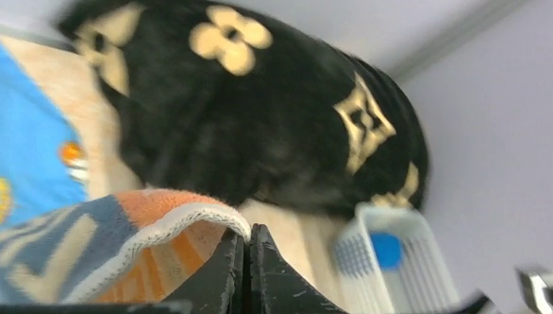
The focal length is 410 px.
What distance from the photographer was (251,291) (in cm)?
8.9

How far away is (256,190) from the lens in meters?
0.568

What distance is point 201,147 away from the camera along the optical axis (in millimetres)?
486

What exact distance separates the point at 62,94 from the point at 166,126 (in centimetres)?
16.0

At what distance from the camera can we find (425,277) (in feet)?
2.733

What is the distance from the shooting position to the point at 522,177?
76.3cm

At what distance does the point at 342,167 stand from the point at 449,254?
37.4cm

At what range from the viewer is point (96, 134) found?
0.536m

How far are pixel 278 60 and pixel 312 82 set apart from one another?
5.8cm

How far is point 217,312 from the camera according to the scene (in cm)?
7.2

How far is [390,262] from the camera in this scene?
2.604ft

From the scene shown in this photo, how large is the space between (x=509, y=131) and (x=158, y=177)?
650mm

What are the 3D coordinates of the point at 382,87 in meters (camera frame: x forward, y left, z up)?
(0.733, -0.183, 0.120)

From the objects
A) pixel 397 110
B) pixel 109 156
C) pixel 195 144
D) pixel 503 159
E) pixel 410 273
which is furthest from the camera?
pixel 410 273

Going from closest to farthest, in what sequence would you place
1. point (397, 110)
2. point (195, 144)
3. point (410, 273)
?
point (195, 144), point (397, 110), point (410, 273)

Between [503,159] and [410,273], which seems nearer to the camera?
[503,159]

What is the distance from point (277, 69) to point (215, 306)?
483 millimetres

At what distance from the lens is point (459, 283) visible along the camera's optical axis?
81.9 cm

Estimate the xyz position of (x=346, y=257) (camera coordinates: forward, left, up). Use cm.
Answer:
(72.6, -12.4, -17.9)

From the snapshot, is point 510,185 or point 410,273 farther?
point 410,273

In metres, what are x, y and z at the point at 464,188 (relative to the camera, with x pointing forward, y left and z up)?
(0.829, -0.371, -0.064)

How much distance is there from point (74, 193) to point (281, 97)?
0.280 meters
